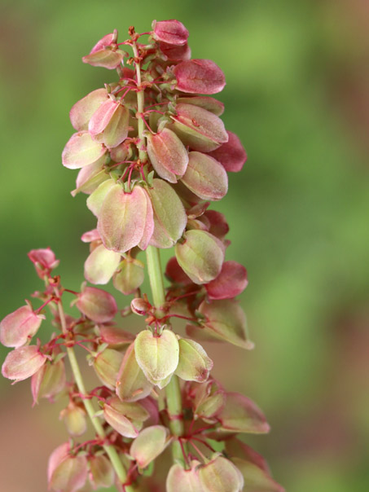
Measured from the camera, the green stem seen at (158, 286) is 0.193m away.
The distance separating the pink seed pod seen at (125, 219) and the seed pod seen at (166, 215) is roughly 0.007m.
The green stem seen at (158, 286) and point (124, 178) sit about 0.022m from each other.
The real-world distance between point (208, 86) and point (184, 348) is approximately 0.045m.
